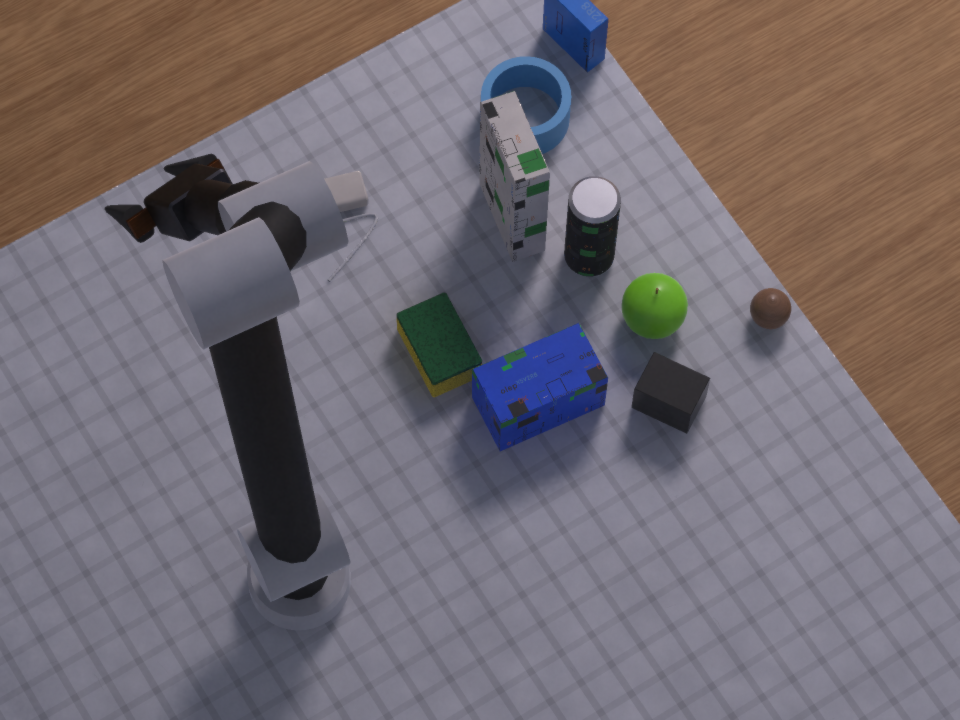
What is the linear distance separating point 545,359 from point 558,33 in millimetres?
411

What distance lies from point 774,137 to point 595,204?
0.939 m

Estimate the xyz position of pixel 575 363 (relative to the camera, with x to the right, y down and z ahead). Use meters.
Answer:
(0.096, 0.004, 2.694)

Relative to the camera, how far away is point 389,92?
2902 millimetres

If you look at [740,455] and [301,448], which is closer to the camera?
[301,448]

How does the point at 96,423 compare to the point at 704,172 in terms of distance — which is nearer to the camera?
the point at 96,423

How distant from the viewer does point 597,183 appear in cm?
270.8

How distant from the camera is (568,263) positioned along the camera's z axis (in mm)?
2809

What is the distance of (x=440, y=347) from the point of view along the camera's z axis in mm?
2739

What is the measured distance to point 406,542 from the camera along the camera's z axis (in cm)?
269.6

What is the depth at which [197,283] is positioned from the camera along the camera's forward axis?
6.867 ft

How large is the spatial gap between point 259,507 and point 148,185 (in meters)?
0.541

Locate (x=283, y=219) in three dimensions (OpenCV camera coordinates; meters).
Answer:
(-0.160, -0.115, 2.192)

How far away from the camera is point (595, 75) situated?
291.2cm

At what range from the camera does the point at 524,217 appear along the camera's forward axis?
2734 millimetres

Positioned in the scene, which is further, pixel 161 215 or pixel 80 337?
pixel 80 337

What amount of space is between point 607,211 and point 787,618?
17.47 inches
